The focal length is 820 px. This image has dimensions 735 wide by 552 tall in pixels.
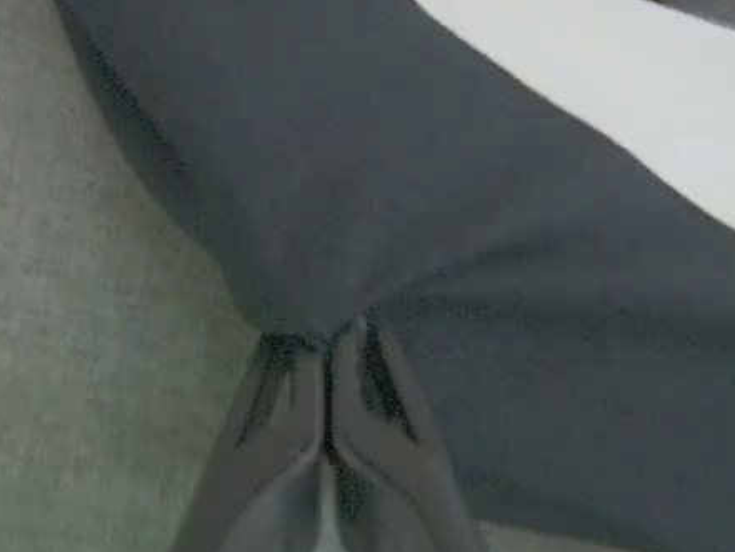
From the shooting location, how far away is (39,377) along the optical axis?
0.382ft

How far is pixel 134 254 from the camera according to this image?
0.130m

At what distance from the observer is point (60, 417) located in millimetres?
115

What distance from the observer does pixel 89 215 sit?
0.427 ft

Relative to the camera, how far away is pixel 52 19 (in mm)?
146

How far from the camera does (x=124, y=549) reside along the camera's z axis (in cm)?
11.1

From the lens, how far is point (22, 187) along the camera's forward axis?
0.128 metres

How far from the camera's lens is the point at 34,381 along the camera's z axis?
0.116m

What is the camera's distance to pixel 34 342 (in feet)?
0.388

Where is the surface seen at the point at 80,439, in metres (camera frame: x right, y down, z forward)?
(-0.041, 0.023, 0.115)
